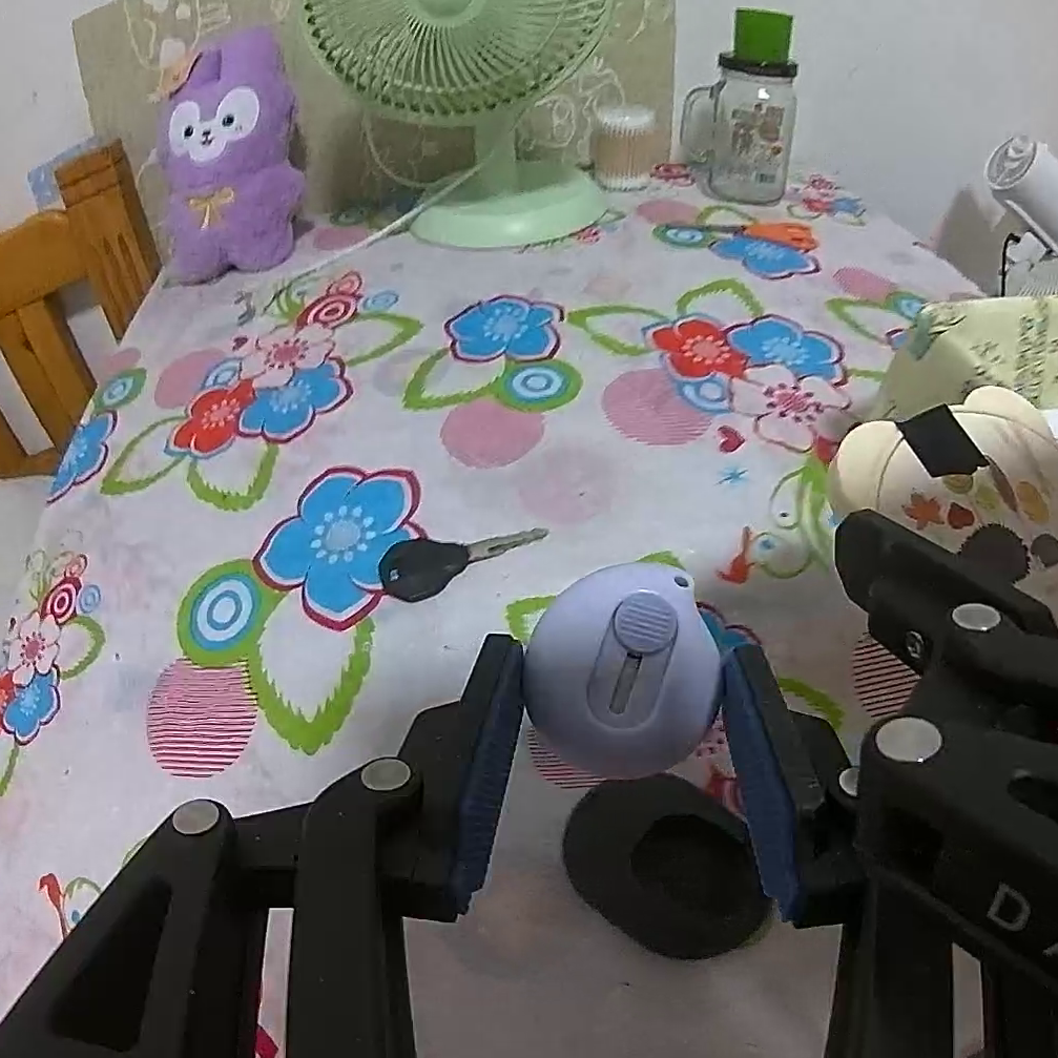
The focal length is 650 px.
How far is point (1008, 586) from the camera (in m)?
0.085
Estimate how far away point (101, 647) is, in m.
0.226
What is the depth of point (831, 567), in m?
0.268
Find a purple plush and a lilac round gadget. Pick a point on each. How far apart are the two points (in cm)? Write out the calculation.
Purple plush: pixel (233, 183), depth ≈ 42.0 cm
Lilac round gadget: pixel (619, 662), depth ≈ 11.7 cm
Gap across the image ≈ 42.5 cm
Depth gap = 42.0 - 11.7 = 30.3 cm
Distance = √(gap across the image² + depth gap²) = √(42.5² + 30.3²) = 52.2 cm
